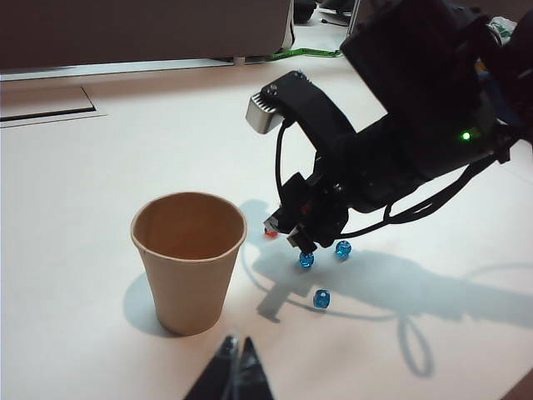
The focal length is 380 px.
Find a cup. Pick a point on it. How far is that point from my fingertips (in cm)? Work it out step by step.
Where the fingertips would meet: at (236, 352), depth ≈ 9.5 cm
Cup: at (189, 233), depth ≈ 30.3 cm
Ahead = object depth − fingertip depth = 30.3 − 9.5 = 20.8 cm
Right of the fingertips ≈ -5.8 cm
Down from the fingertips ≈ -1.2 cm
Straight-line distance = √(ahead² + right² + down²) = √(20.8² + (-5.8)² + (-1.2)²) = 21.6 cm
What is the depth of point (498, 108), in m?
0.22
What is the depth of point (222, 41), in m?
0.74
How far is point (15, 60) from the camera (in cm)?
57.2
